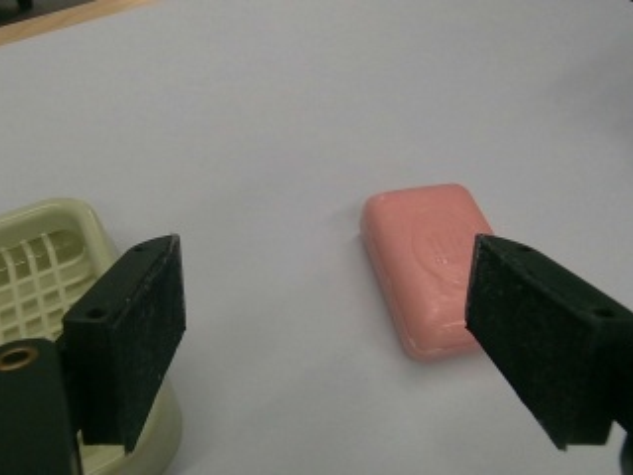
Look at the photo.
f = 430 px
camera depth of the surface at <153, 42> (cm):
31.8
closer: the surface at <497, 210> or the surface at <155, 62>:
surface at <497, 210>
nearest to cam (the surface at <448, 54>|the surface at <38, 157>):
surface at <38, 157>
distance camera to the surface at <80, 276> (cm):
17.9
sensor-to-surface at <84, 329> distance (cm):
6.3
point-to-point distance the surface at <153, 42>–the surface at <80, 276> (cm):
21.8
